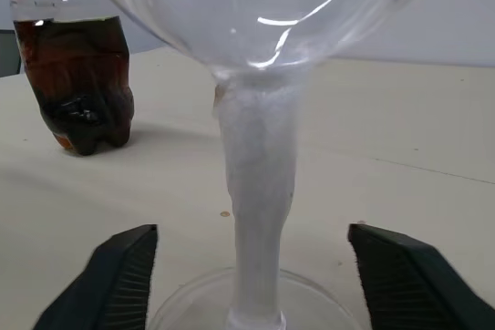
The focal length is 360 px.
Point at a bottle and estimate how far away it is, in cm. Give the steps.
Position in the image: (74, 50)
Edges: (27, 74), (127, 49)
Span in the image = √((127 - 27)² + (74 - 49)²) = 103 px
Real span ≈ 7.4 cm
Distance from the camera = focal length × real span / span in the image = 360 × 7.4 / 103 = 25.9 cm
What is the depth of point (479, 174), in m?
0.215
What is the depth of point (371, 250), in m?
0.088
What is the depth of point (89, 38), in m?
0.250
